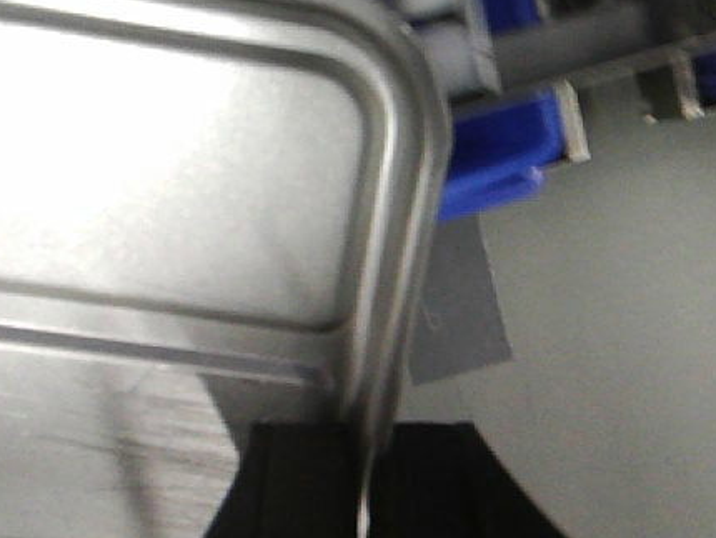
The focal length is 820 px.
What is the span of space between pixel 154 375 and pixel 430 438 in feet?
0.150

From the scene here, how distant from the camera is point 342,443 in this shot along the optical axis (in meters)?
0.105

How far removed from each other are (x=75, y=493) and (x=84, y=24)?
7.4cm

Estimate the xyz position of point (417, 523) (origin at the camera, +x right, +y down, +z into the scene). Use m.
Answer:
(0.006, 0.028, 0.091)

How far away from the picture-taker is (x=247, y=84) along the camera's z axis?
0.370 feet

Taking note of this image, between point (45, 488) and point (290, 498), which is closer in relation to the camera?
point (290, 498)

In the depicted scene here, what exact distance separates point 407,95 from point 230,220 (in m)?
0.031

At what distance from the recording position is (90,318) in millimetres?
124

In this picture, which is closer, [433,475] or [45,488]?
[433,475]

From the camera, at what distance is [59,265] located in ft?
0.398

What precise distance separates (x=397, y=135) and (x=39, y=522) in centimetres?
8.7

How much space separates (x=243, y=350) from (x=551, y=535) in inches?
2.19

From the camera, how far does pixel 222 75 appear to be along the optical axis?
0.369 feet

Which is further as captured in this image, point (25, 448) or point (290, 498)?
point (25, 448)

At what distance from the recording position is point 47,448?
132 mm

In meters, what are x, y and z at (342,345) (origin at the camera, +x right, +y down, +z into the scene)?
(-0.002, 0.011, 0.121)

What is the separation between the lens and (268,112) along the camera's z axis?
0.114 m

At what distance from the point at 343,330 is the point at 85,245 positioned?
4.0cm

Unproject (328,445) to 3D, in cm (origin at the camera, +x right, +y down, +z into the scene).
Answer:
(-0.4, 2.2, 10.5)

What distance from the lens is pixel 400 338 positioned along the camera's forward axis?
0.119 m

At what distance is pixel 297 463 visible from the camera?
101mm
